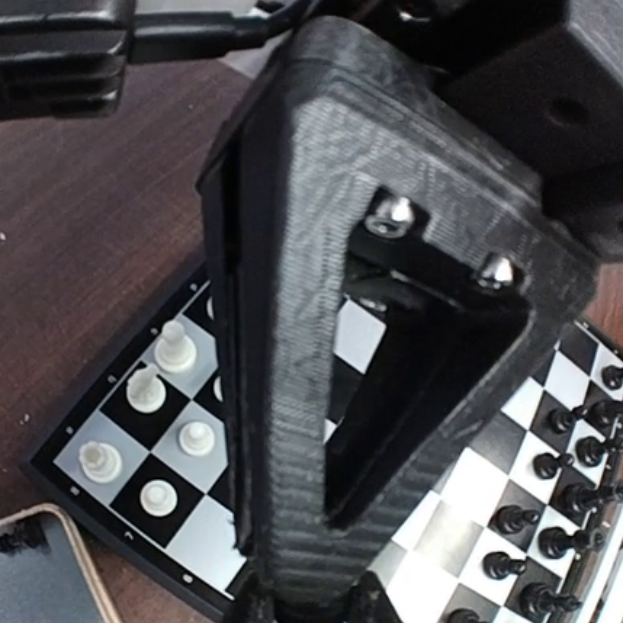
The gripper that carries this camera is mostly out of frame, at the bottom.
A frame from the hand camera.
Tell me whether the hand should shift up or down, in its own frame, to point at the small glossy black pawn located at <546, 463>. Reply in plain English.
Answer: Shift down.
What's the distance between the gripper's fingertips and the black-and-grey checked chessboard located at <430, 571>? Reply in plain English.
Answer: Looks like 14.9 centimetres.
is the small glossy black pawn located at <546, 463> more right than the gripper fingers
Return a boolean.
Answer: True
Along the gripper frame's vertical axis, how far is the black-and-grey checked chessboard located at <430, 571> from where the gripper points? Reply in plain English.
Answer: The gripper should go 10.5 centimetres down.
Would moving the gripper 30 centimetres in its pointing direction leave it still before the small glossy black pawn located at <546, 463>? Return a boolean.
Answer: False
